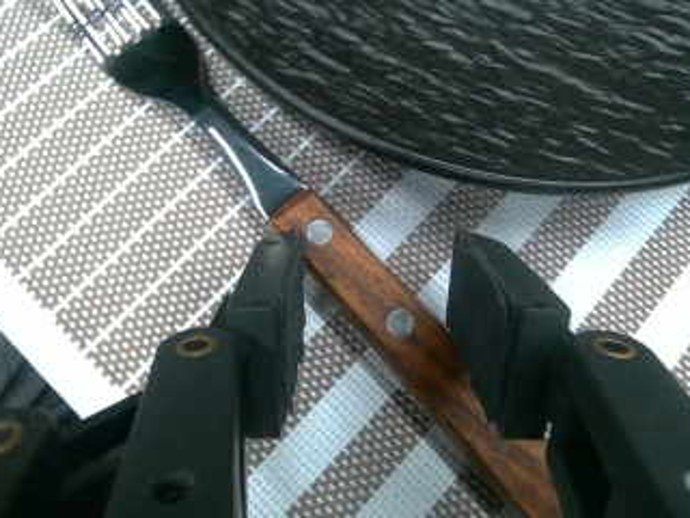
(1) Can you tell how far the surface at (175, 240) is from the camera? Tell me briefly.
Solution: The depth of the surface at (175, 240) is 11.8 cm.
(2) Please tell me the depth of the surface at (507, 374) as seen from the camera. Use a full sentence.
Solution: The photo places the surface at (507, 374) at a depth of 7.4 cm.
(3) Quick one: depth of the surface at (419, 37)? Use a full sentence.
Solution: In camera coordinates, the surface at (419, 37) has a depth of 11.6 cm.
(4) In three-dimensional space, how far apart are the surface at (475, 316) and the surface at (305, 80)? Use a full sentence.
Solution: Between the surface at (475, 316) and the surface at (305, 80), the distance is 6.2 cm.
(5) Camera-to-surface at (305, 80) range? Use a full sentence.
Solution: The photo places the surface at (305, 80) at a depth of 10.3 cm.
